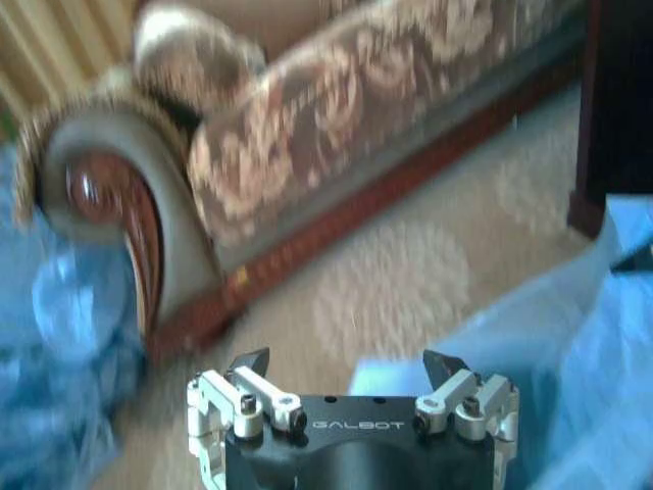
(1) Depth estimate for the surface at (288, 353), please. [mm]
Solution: 925 millimeters.
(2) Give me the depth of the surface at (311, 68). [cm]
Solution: 83.2 centimeters from the camera.
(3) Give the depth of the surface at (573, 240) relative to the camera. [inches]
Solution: Maybe 32.2 inches.
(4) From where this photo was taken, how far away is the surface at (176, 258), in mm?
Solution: Estimated at 887 millimeters.
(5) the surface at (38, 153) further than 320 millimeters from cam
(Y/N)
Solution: Y.
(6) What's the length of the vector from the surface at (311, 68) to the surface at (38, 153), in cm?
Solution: Best guess: 62.3 centimeters.
